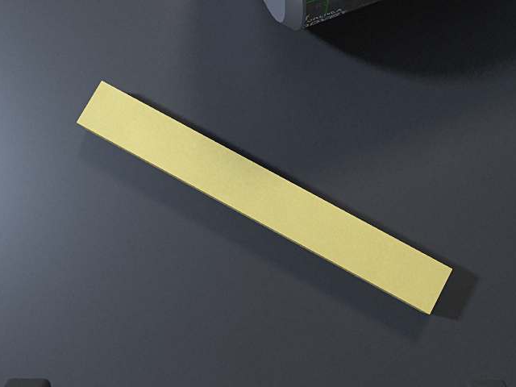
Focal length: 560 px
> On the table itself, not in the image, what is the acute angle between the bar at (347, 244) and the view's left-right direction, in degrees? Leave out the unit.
29
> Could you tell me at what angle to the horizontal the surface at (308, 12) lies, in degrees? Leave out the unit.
86
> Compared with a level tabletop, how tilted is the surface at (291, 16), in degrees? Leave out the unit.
87
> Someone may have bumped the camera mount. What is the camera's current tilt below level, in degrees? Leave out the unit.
83
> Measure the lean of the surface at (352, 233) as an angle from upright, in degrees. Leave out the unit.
90
